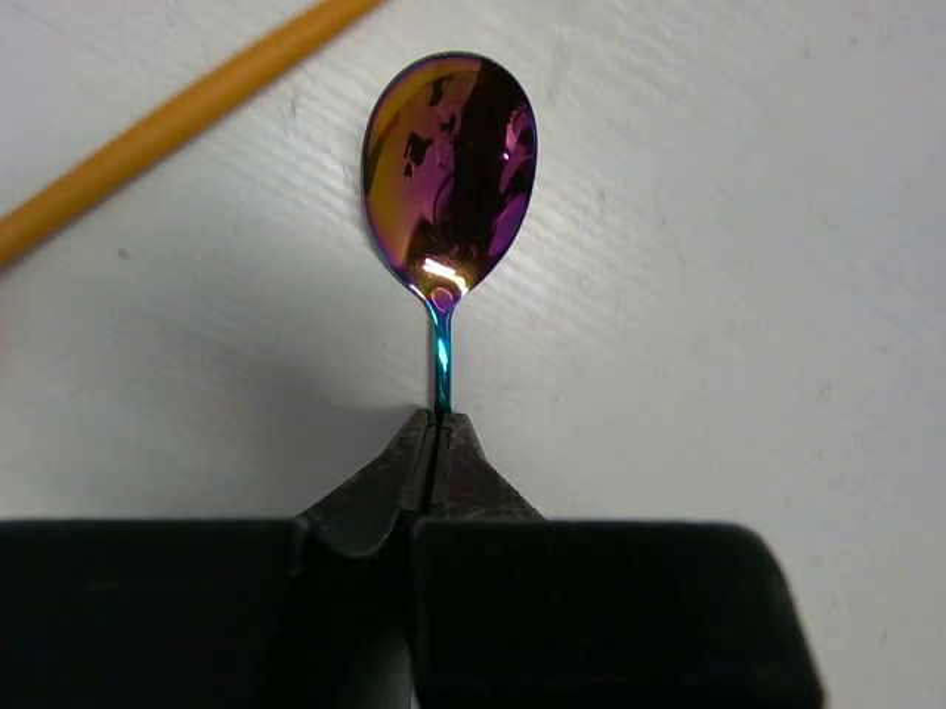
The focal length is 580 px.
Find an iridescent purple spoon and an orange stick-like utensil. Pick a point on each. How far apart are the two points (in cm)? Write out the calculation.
Iridescent purple spoon: at (451, 170), depth ≈ 13.3 cm
Orange stick-like utensil: at (178, 111), depth ≈ 12.6 cm
Gap in the image plane ≈ 6.1 cm
Depth gap = 13.3 − 12.6 = 0.7 cm
Distance = √(gap in the image plane² + depth gap²) = √(6.1² + 0.7²) = 6.1 cm
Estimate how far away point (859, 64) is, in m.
0.16
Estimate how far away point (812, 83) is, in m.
0.15
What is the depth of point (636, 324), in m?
0.16
